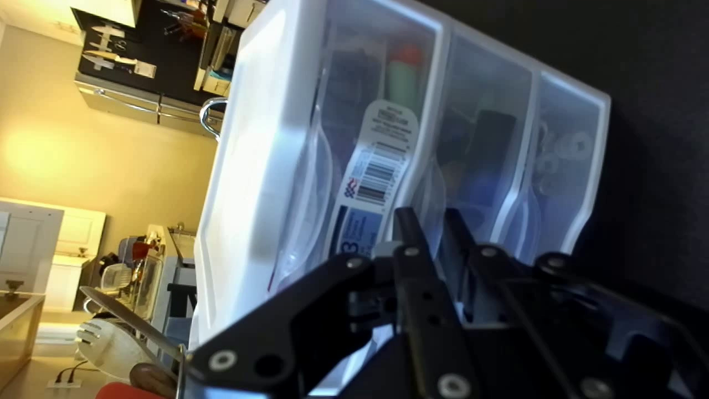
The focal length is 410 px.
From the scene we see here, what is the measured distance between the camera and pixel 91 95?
3177mm

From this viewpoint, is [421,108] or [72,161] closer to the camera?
[421,108]

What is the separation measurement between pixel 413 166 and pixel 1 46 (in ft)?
13.96

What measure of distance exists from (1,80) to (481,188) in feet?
13.73

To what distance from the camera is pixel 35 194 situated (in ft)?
10.48

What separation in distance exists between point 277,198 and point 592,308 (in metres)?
0.11

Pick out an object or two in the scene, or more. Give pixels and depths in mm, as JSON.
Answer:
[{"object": "lip", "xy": [434, 190], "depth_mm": 174}]

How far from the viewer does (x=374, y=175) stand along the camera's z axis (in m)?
0.17

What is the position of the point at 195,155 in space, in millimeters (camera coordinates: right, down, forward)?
(-1460, -407, 3678)

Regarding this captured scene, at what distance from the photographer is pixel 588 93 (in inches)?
7.56

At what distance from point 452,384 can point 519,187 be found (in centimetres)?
13.5

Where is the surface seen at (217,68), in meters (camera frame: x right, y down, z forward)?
(-0.861, -0.817, 2.515)

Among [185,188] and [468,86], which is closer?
[468,86]

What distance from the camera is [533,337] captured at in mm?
85

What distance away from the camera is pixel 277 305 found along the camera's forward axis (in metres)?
0.10

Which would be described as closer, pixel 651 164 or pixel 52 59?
pixel 651 164

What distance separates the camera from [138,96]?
3116 mm

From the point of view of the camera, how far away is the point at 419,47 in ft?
0.55
